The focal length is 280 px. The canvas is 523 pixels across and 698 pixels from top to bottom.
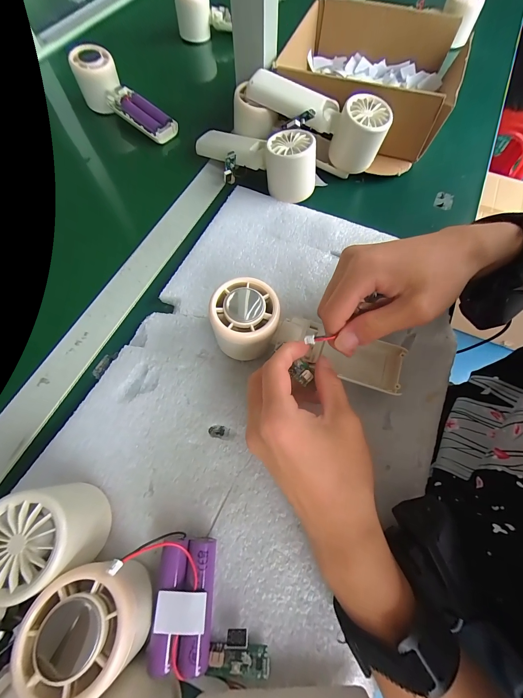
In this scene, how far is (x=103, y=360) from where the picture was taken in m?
0.269

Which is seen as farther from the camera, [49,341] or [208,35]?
[49,341]

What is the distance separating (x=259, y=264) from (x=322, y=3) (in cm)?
42.3

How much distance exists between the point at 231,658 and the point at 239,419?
14.7 cm

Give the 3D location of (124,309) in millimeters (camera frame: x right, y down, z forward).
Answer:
(-141, -40, 290)

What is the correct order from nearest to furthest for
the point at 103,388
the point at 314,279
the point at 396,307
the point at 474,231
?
the point at 396,307 → the point at 474,231 → the point at 103,388 → the point at 314,279

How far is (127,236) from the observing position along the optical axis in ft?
2.665

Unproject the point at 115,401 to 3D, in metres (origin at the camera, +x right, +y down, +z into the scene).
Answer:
(-0.126, 0.045, 0.244)

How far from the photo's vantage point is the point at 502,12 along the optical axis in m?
0.602

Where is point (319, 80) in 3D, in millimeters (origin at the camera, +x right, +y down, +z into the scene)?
(67, -309, 325)

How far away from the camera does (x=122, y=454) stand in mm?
227

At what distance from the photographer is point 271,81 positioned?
328 mm

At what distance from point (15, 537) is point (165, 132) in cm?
46.8

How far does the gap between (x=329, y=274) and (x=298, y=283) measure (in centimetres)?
3.4

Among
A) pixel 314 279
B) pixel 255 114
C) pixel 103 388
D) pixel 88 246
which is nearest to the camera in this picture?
pixel 103 388

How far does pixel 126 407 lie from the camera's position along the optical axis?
242 millimetres

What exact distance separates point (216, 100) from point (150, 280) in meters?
0.554

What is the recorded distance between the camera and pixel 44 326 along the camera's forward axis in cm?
85.7

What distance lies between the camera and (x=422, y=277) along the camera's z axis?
181 mm

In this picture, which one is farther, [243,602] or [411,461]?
[411,461]

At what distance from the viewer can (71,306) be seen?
874 mm

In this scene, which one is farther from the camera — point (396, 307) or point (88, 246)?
point (88, 246)
